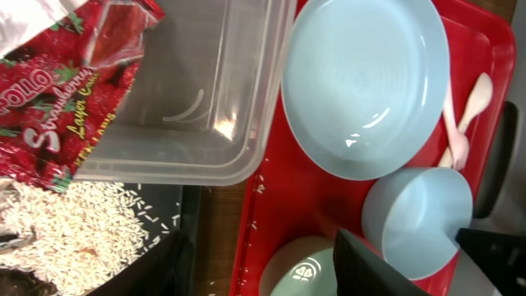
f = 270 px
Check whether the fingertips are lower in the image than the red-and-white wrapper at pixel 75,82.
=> Yes.
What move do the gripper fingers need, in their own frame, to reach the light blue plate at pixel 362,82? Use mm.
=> It's 96 millimetres to the right, 16 millimetres up and 191 millimetres forward.
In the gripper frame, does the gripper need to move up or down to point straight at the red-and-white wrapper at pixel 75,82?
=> To aim directly at the red-and-white wrapper at pixel 75,82, the end effector must shift, in its own frame, up.
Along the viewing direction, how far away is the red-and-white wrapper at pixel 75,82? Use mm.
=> Around 118 millimetres.
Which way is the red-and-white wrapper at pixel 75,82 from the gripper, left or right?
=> I'd say left.
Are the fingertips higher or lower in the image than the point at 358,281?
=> In the image, the fingertips appear higher than the point at 358,281.
